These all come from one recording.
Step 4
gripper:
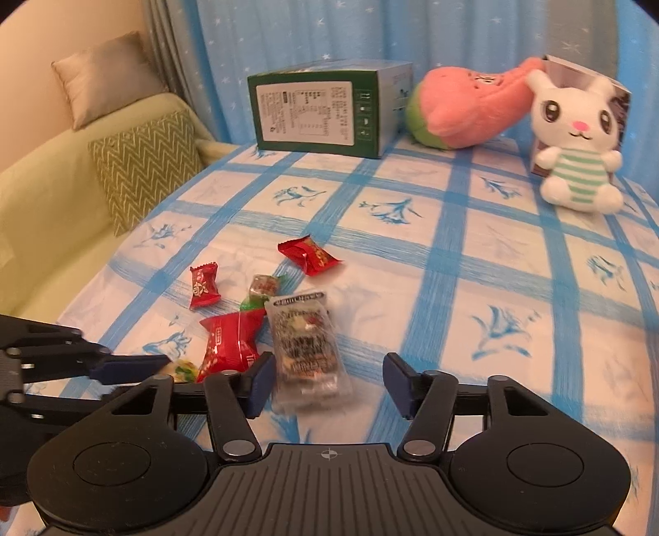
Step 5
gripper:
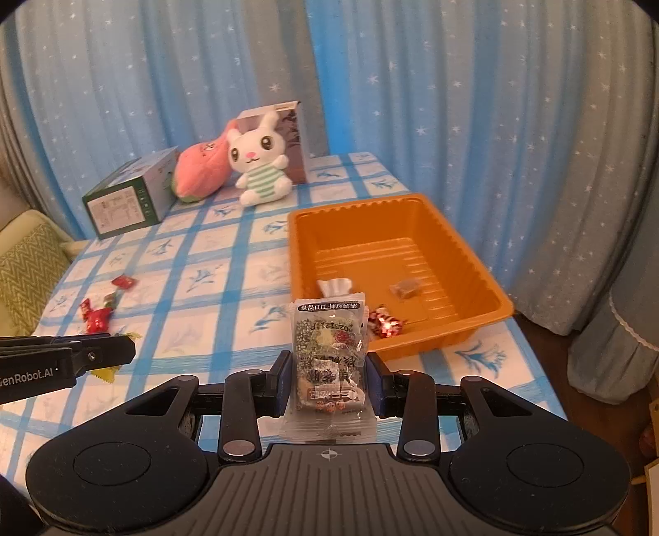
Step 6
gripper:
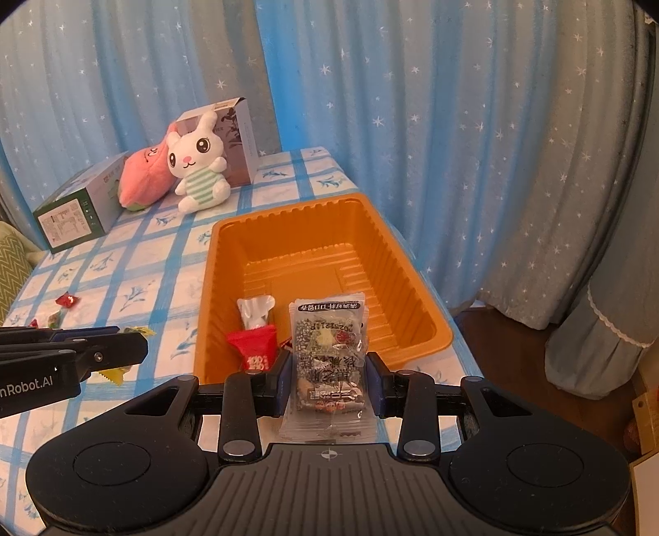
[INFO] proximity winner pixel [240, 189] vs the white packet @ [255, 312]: the white packet @ [255, 312]
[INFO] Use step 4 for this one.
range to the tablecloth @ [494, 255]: 0.25 m
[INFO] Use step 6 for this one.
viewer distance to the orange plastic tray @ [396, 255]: 0.31 m
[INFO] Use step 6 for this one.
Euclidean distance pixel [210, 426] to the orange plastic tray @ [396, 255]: 0.25 m
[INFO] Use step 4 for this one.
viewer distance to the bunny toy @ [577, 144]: 0.24 m
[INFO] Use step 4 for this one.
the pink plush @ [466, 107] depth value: 0.34 m
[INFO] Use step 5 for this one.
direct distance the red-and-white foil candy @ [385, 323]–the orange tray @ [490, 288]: 0.12 m
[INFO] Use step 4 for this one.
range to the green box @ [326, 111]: 0.38 m
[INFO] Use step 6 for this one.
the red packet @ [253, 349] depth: 0.28 m
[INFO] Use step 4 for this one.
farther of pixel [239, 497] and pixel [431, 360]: pixel [431, 360]
